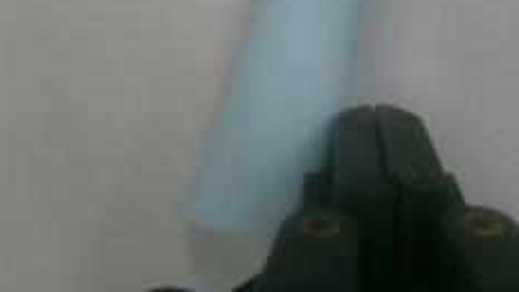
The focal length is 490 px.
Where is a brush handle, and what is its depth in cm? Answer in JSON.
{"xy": [286, 95], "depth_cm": 9.0}
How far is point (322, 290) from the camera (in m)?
0.056
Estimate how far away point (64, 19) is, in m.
0.127
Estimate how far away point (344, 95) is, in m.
0.094
